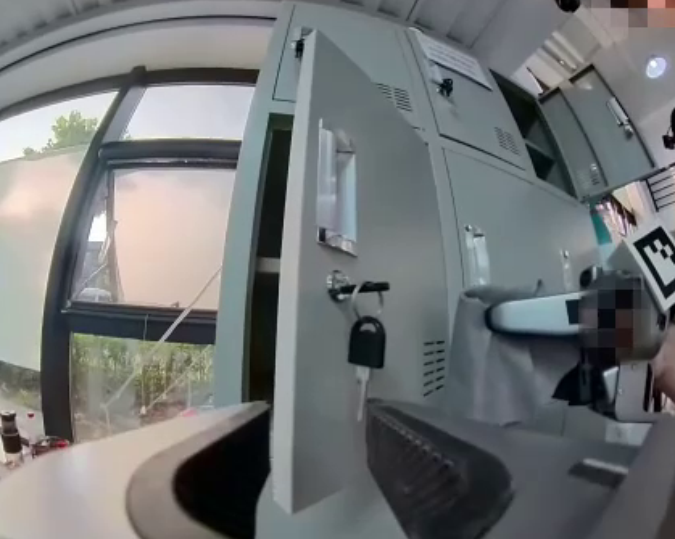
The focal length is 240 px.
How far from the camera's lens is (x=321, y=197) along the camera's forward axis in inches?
6.11

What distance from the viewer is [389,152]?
0.253m

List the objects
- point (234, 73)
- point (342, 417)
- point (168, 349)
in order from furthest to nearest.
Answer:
point (234, 73) > point (168, 349) > point (342, 417)

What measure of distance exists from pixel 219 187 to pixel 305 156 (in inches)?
43.76

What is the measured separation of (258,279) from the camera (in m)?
0.312

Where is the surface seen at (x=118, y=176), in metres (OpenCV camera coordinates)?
(-1.111, -0.508, 0.941)

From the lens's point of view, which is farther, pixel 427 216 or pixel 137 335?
pixel 137 335

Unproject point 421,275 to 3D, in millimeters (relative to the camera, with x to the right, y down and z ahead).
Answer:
(92, 6, 261)

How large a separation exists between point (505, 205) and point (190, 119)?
1509 millimetres

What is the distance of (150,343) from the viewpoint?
78.2 cm

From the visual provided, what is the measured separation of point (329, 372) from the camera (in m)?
0.135

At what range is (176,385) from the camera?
2.736ft

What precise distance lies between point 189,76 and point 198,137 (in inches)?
22.03

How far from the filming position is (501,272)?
1.180 ft

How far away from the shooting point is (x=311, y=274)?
138mm

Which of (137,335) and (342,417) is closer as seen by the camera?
(342,417)

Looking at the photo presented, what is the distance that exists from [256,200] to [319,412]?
0.795 feet

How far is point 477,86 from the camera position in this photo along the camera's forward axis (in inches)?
20.04

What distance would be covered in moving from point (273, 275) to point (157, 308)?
784 mm

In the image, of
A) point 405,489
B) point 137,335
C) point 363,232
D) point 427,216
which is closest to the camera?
point 405,489

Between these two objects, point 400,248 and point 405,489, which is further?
point 400,248

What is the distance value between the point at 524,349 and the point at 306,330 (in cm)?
18.3

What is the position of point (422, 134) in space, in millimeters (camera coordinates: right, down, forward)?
(150, -237, 390)
